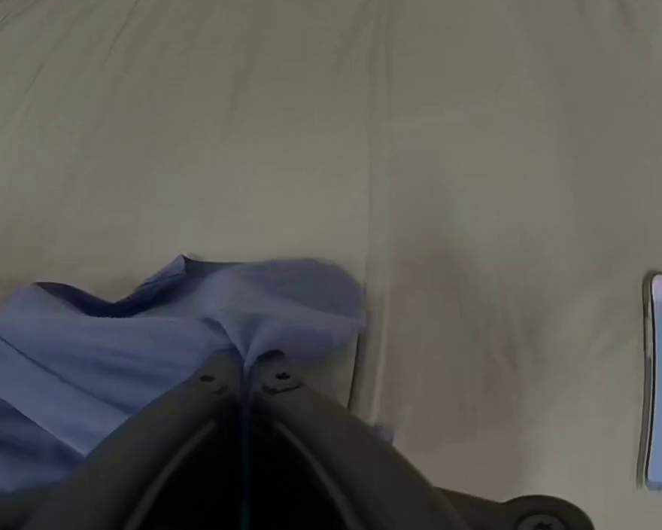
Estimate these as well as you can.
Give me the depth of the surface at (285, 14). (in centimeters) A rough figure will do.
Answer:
43 centimeters.
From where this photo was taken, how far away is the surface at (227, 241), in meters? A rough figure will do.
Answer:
0.30 meters.
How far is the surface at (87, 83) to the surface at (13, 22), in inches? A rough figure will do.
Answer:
15 inches.
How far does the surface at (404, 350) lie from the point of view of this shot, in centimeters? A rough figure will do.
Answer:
26 centimeters.
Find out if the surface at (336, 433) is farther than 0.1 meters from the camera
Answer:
No.
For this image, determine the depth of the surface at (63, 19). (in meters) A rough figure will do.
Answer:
0.49 meters.
